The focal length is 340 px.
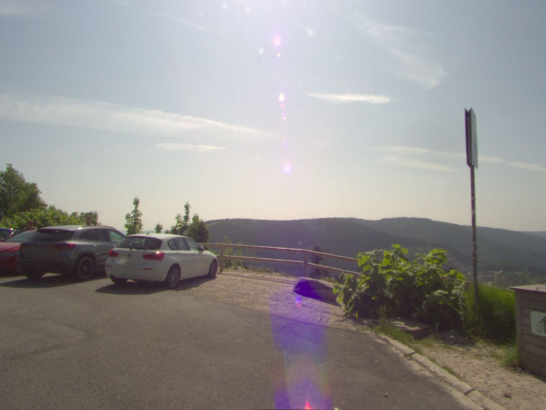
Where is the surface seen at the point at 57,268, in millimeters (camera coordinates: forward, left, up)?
(9422, 5888, -1676)

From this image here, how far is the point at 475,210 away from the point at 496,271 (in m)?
1.10

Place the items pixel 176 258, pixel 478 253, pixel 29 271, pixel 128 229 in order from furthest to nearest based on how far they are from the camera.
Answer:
1. pixel 128 229
2. pixel 29 271
3. pixel 176 258
4. pixel 478 253

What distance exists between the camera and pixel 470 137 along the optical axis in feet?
17.6

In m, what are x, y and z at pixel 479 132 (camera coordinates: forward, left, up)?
(5.53, -3.49, 1.18)

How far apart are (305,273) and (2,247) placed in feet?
32.4

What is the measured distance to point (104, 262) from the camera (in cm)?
879

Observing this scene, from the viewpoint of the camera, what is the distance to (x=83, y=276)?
1000 cm

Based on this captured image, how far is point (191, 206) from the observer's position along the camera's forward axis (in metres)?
20.8

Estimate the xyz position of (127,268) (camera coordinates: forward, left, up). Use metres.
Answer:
(8.69, 3.69, -1.55)

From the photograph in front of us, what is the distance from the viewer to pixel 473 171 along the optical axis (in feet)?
17.6

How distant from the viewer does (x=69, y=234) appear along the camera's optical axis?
9.87m

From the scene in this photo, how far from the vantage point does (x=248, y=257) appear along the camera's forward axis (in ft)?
42.9

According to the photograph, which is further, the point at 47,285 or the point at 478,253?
the point at 47,285

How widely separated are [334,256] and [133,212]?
650 inches

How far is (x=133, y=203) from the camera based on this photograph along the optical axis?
76.8 ft

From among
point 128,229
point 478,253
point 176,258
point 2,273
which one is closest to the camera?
point 478,253

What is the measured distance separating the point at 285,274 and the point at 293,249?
1.01 metres

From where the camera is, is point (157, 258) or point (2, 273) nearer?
point (157, 258)

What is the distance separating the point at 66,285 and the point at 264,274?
251 inches

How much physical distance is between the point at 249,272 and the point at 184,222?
889 centimetres

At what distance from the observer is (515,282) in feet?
18.1

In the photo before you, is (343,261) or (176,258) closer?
(176,258)
